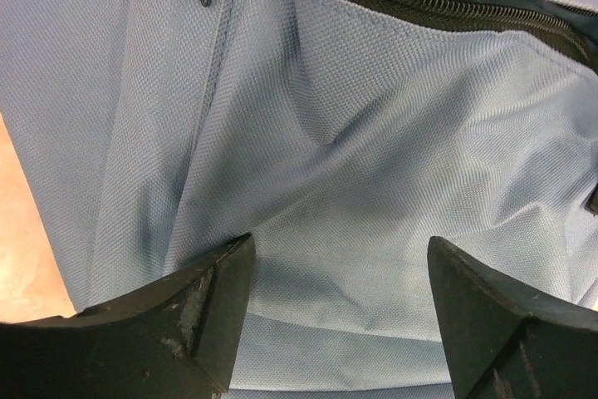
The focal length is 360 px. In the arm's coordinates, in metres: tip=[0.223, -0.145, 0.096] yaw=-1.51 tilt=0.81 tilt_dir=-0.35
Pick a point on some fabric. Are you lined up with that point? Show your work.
Fabric: pixel (306, 122)
Spot straight below the gripper: (333, 242)
Offset right in the image ≈ -0.016 m
Offset up in the image ≈ 0.049 m
Image right, in the arm's axes = (cos(yaw), sin(yaw)) = (cos(-1.51), sin(-1.51)) = (0.061, -0.998)
Image up, in the arm's axes = (-sin(yaw), cos(yaw)) = (0.998, 0.061)
Move = offset right × image right + offset up × image up = -0.016 × (0.061, -0.998) + 0.049 × (0.998, 0.061) = (0.048, 0.019) m
Target = tip + move = (0.223, -0.145) + (0.048, 0.019) = (0.271, -0.126) m
Length of the move = √(0.048² + 0.019²) = 0.052 m
Lined up (within 0.02 m)? 0.052 ≥ 0.02, so no
